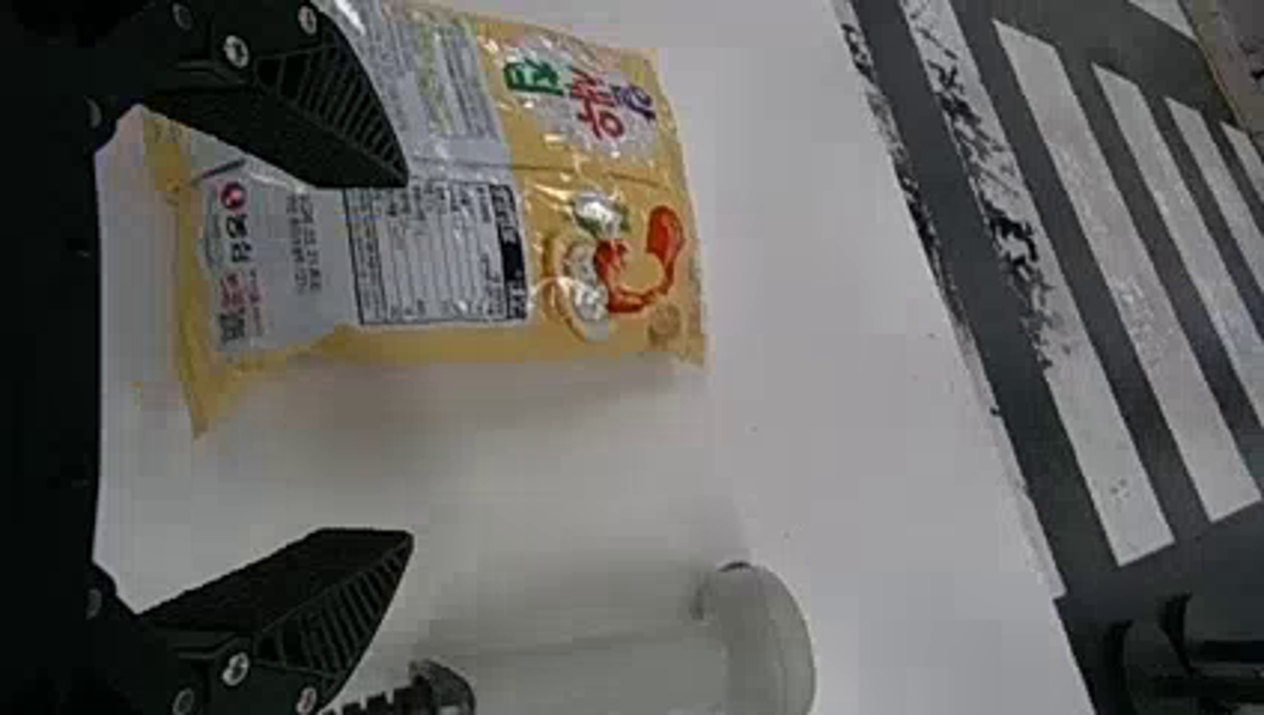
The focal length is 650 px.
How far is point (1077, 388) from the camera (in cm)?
212.5
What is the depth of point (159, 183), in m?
0.232
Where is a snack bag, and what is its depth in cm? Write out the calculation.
Position in the image: (523, 260)
Edges: (178, 229), (680, 159)
Size in the image = √((680 - 178)² + (229 - 159)²) = 507 px
Actual size ≈ 22.0 cm
Distance from the camera = focal length · actual size / size in the image = 650 · 22.0 / 507 = 28.2 cm
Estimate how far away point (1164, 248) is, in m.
2.981
